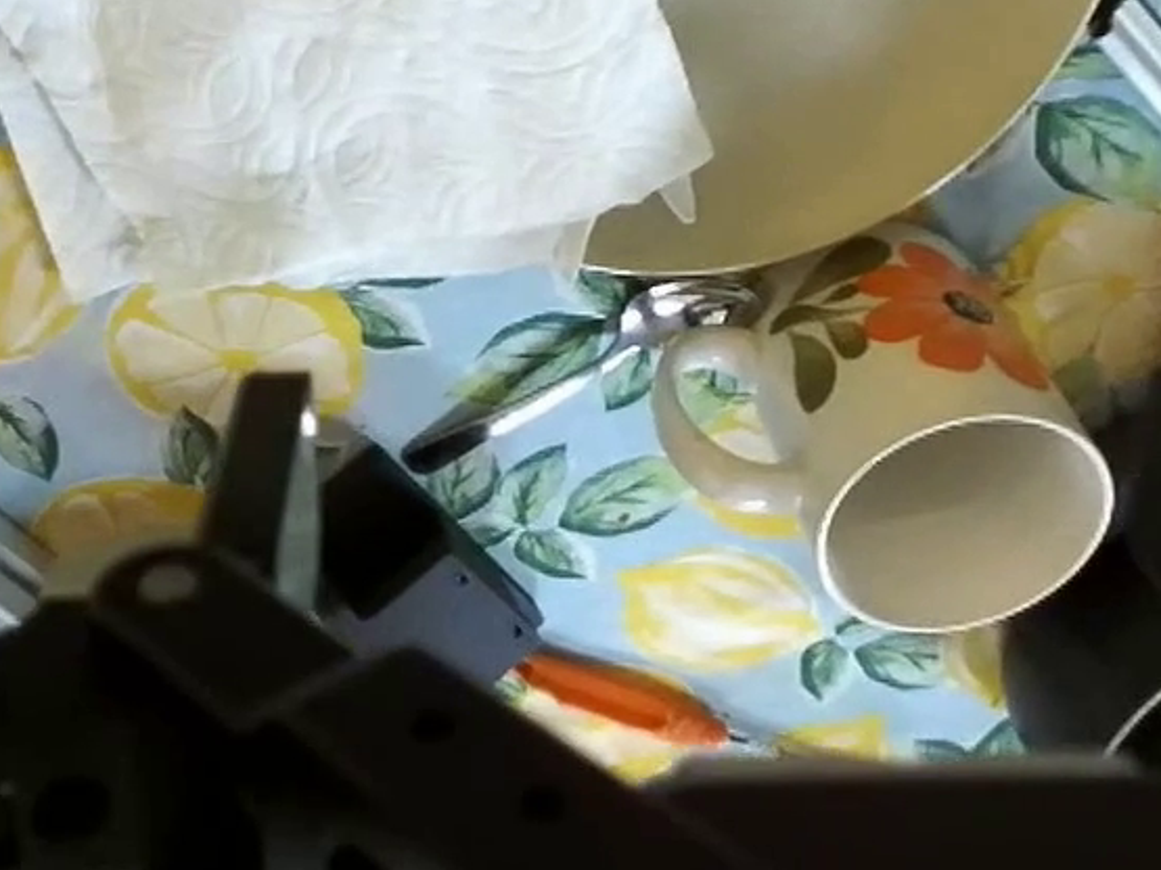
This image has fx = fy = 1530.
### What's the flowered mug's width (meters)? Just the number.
0.081

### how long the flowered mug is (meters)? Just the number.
0.114

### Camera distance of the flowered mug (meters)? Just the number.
0.407

